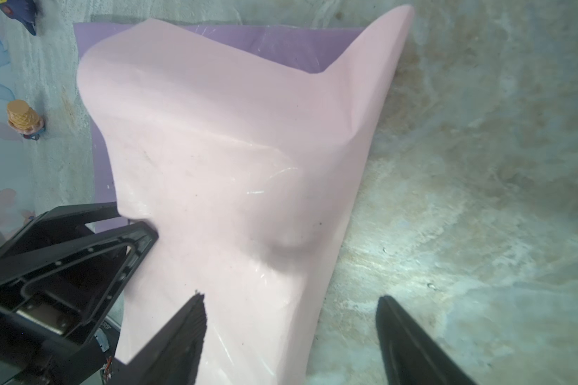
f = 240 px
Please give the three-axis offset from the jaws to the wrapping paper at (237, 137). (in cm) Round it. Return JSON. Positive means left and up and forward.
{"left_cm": 2, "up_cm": 6, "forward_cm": 3}

